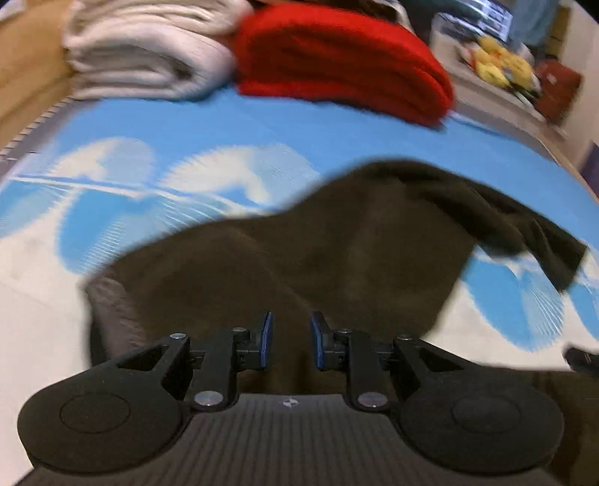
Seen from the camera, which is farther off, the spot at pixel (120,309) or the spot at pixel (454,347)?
The spot at pixel (454,347)
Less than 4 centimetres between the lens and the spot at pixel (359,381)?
No
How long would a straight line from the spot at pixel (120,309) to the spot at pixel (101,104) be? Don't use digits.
Seventy-three centimetres
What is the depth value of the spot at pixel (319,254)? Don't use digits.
Thirty-two centimetres
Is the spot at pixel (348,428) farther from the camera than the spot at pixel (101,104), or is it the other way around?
The spot at pixel (101,104)
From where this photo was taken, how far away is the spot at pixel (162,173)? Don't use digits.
Forty-one centimetres
